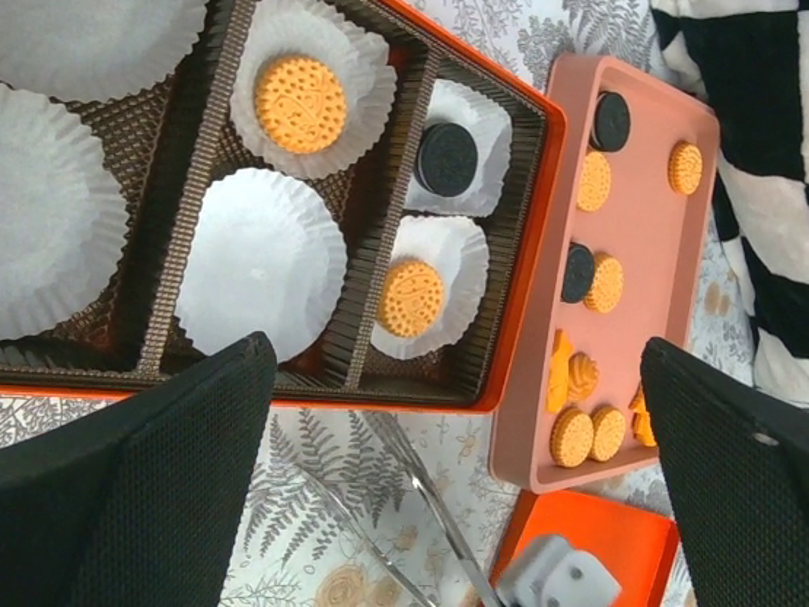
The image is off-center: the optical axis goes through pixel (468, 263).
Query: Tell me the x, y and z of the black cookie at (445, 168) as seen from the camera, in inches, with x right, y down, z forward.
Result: (-0.6, -2.3, 15.4)
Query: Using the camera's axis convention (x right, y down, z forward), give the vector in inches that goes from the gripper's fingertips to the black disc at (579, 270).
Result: (3.4, -0.5, 13.1)
